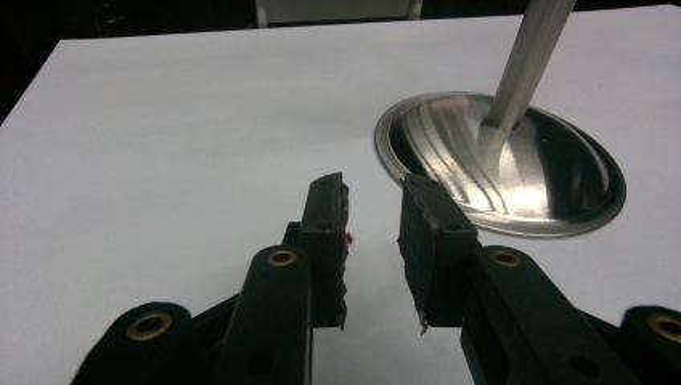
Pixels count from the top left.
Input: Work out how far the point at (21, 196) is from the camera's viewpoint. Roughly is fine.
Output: 7in
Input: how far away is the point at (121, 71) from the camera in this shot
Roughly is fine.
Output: 11in
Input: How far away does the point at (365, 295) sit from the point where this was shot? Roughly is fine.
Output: 5in
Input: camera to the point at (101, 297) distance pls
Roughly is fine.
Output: 5in
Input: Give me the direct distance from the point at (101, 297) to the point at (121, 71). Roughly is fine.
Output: 8in
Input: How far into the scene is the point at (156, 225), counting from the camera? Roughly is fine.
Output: 6in
